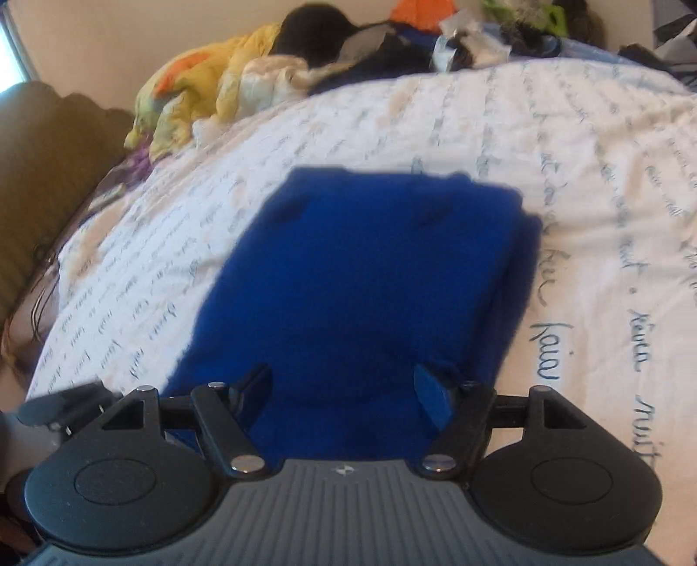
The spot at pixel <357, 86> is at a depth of 23.4 inches.
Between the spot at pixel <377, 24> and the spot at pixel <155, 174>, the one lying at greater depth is the spot at pixel <377, 24>.
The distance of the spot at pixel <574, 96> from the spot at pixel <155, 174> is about 33.2 inches.
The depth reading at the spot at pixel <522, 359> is 6.2 inches.
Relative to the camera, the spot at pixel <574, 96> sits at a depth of 13.1 inches.
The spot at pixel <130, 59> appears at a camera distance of 52.6 inches.
